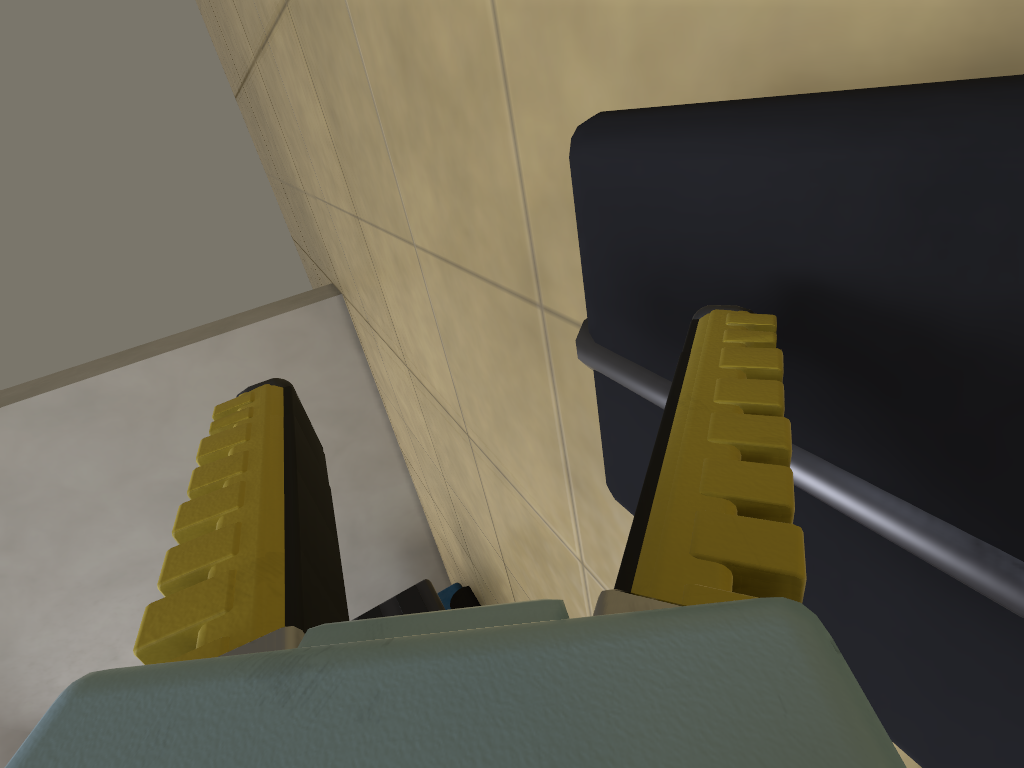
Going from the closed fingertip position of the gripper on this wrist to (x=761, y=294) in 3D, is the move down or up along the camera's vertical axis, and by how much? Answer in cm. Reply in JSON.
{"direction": "up", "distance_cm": 2.9}

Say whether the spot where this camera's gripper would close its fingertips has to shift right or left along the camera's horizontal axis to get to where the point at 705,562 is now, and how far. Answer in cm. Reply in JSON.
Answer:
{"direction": "right", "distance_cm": 3.0}

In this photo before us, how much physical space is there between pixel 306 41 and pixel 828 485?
4.627ft

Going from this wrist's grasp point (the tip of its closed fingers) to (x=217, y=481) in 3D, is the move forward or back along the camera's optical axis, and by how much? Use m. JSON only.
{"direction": "back", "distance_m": 0.041}

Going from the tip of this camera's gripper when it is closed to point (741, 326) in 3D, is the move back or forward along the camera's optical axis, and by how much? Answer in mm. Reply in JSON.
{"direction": "back", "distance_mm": 26}

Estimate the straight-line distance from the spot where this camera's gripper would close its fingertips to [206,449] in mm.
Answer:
71

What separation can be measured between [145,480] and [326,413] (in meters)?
0.87

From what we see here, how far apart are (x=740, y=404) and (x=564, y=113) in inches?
17.04

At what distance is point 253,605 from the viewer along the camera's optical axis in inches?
2.80

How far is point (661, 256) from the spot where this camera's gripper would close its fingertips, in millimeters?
90

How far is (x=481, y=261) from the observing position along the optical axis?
74.9 cm

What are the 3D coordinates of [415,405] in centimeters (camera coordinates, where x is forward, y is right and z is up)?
(185.0, -35.9, -8.0)

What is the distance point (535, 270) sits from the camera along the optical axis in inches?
24.01

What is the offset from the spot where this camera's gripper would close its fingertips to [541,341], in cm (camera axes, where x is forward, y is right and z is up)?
(53.4, 4.5, 5.9)

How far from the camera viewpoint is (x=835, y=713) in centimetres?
3.8

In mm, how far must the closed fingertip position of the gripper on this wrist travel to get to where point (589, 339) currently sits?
126

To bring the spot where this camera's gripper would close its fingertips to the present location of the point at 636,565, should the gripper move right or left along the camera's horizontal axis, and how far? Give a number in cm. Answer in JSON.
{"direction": "right", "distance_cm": 2.2}

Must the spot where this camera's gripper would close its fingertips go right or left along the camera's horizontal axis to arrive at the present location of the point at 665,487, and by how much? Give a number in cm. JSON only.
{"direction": "right", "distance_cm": 2.9}

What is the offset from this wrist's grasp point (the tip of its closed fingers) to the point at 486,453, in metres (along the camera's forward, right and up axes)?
(1.048, -0.056, -0.165)

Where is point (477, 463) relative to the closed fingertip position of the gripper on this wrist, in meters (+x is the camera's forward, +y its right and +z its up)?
(1.176, -0.086, -0.210)
